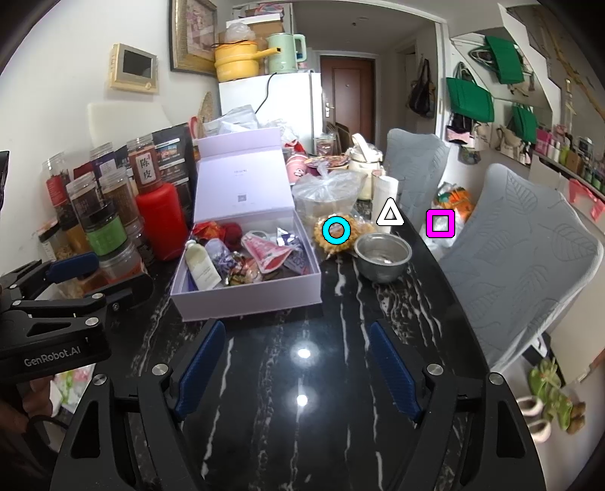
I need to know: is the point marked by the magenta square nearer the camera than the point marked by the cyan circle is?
No

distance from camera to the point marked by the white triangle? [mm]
457

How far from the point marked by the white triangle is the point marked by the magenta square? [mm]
1451

